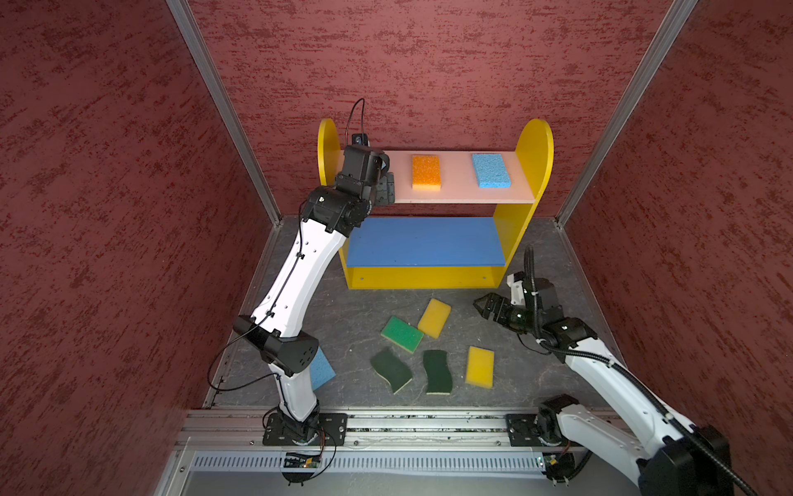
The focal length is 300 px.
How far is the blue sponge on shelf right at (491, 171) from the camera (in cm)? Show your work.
Edge pixels: (475, 171), (507, 171)
Actual size ~ 8.3 cm
Size in the image = 507 - 475 = 32 px
Distance from the camera = focal length * actual size / size in the image = 300 * 8.3 / 32 = 77.8 cm
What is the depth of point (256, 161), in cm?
107.0
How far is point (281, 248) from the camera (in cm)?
114.4
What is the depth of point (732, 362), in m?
0.615
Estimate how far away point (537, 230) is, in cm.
120.2
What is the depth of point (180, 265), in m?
0.747
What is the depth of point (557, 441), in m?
0.703
